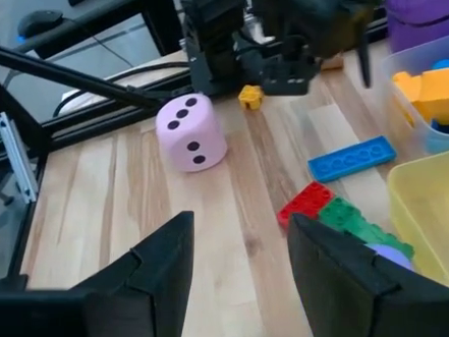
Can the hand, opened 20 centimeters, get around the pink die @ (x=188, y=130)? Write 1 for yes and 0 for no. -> 1
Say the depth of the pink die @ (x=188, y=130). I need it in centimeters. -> Depth: 41.9 centimeters.
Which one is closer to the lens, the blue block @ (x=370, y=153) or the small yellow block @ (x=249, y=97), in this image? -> That's the blue block.
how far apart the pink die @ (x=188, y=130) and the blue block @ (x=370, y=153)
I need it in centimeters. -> Straight line: 22.3 centimeters.
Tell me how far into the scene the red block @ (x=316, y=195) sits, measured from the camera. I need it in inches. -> I'd estimate 14.8 inches.
